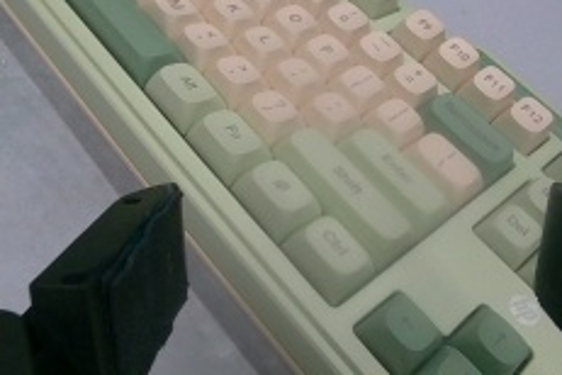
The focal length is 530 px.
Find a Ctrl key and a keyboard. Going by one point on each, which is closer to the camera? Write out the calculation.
Ctrl key: pixel (329, 256), depth ≈ 14.5 cm
Keyboard: pixel (361, 149), depth ≈ 17.2 cm
Compare the depths: 14.5 < 17.2
Answer: Ctrl key
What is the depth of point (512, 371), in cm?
14.3
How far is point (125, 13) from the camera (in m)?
0.181
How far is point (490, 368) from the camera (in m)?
0.141
